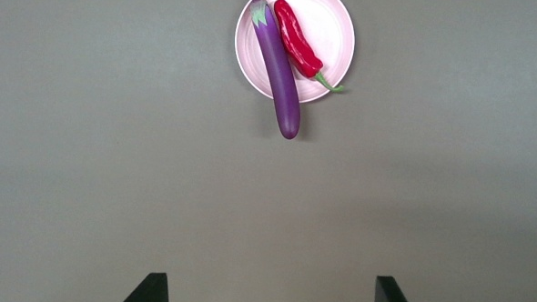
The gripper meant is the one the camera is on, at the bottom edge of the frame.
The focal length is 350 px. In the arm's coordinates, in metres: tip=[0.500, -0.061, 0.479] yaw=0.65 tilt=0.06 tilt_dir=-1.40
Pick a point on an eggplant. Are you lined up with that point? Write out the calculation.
Eggplant: at (286, 99)
Spot straight below the gripper: (295, 160)
Gap right in the image ≈ -0.011 m
Gap up in the image ≈ 0.108 m
Image right, in the arm's axes = (cos(yaw), sin(yaw)) = (cos(0.65), sin(0.65)) = (0.796, 0.605)
Image up, in the arm's axes = (-sin(yaw), cos(yaw)) = (-0.605, 0.796)
Move = gap right * image right + gap up * image up = -0.011 * (0.796, 0.605) + 0.108 * (-0.605, 0.796) = (-0.074, 0.079) m
Target = tip + move = (0.500, -0.061) + (-0.074, 0.079) = (0.426, 0.018) m
Length of the move = sqrt((-0.074)^2 + 0.079^2) = 0.108 m
Lined up (within 0.02 m)? 0.108 >= 0.02, so no
